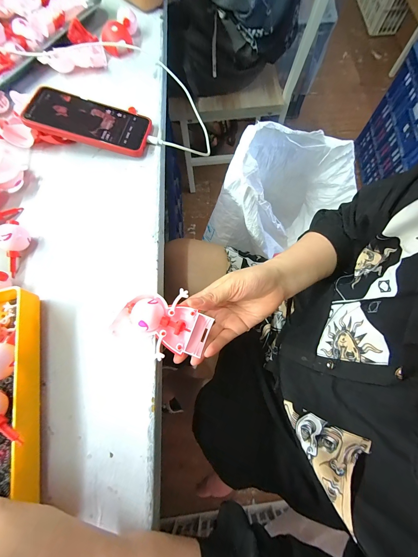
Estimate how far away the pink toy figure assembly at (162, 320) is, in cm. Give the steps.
Edges: (111, 325), (212, 324)
Real size across the view ≈ 11.2 cm
Size in pixels = √((212 − 111)² + (325 − 324)²) = 101 px
Focal length ≈ 230 px
Depth = focal length × real size / size in pixels = 230 × 11.2 / 101 = 25.5 cm
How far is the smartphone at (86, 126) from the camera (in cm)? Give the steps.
Edges: (26, 104), (147, 141)
Real size across the view ≈ 18.4 cm
Size in pixels = √((147 − 26)² + (141 − 104)²) = 127 px
Depth = focal length × real size / size in pixels = 230 × 18.4 / 127 = 33.3 cm
